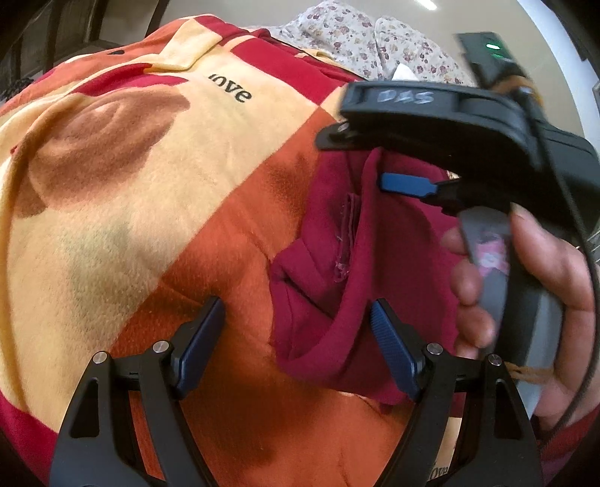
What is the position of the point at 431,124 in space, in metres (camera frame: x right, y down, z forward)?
(0.051, -0.045, 0.068)

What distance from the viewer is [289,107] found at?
0.189 meters

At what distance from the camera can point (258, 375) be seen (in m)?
0.103

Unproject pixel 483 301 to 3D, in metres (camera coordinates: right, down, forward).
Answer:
(0.084, 0.026, 0.075)

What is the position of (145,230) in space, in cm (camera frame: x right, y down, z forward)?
(-7.4, -0.7, 9.5)

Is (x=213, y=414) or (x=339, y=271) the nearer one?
(x=213, y=414)

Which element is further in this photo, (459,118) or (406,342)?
(406,342)

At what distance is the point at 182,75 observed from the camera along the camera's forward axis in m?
0.144

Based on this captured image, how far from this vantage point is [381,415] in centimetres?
12.6

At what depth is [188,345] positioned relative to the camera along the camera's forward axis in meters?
0.072

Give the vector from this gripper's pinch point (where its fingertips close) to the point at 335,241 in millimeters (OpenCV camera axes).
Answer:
(24, -36, 9)

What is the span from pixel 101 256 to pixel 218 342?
0.070 metres

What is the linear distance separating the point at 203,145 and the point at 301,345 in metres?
0.130

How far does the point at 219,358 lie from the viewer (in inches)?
3.82

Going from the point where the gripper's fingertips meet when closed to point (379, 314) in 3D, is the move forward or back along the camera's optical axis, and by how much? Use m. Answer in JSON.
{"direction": "back", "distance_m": 0.029}

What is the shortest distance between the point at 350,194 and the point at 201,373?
0.452ft

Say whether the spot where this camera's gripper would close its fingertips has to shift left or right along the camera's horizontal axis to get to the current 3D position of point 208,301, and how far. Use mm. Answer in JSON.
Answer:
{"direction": "left", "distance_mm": 41}

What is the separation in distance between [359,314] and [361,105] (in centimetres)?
9.9

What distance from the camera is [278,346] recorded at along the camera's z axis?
115mm

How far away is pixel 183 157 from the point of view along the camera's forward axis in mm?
115

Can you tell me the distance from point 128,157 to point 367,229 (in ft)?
0.483

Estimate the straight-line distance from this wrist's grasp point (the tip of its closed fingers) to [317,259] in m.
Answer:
0.029

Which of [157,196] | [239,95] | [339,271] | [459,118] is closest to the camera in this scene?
[459,118]

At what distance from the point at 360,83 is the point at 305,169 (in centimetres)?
9.5

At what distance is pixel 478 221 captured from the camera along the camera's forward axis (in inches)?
3.23

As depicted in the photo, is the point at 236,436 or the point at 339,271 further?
the point at 339,271

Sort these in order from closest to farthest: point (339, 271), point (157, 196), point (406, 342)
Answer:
point (406, 342) < point (157, 196) < point (339, 271)
